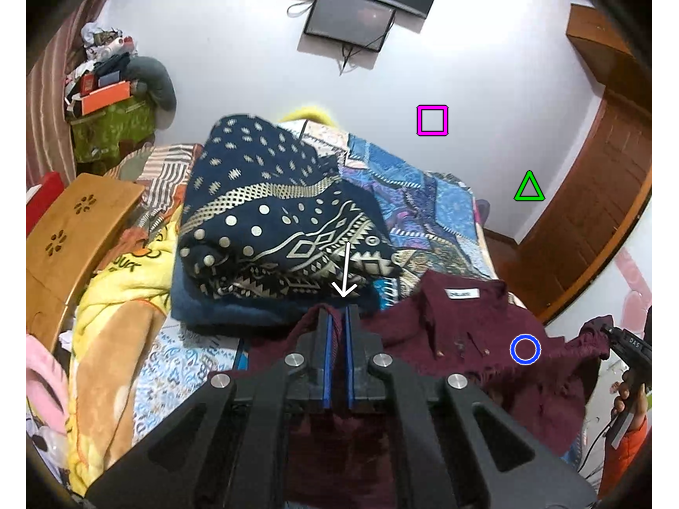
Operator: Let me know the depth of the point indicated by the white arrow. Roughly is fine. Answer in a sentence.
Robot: The image puts the point indicated by the white arrow at a depth of 23 cm.
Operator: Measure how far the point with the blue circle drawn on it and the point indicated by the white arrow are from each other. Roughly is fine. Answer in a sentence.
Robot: Measured point to point, the point with the blue circle drawn on it and the point indicated by the white arrow are 33 cm apart.
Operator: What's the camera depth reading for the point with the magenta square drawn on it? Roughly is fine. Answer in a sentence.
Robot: The point with the magenta square drawn on it is at a depth of 123 cm.
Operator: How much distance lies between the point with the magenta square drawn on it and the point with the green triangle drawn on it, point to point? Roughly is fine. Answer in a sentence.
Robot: From the point with the magenta square drawn on it to the point with the green triangle drawn on it it is 115 cm.
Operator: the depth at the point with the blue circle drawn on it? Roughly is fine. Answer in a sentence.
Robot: The point with the blue circle drawn on it has a depth from the camera of 28 cm.
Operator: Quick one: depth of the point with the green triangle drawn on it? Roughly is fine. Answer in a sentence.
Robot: The point with the green triangle drawn on it sits 154 cm from the camera.
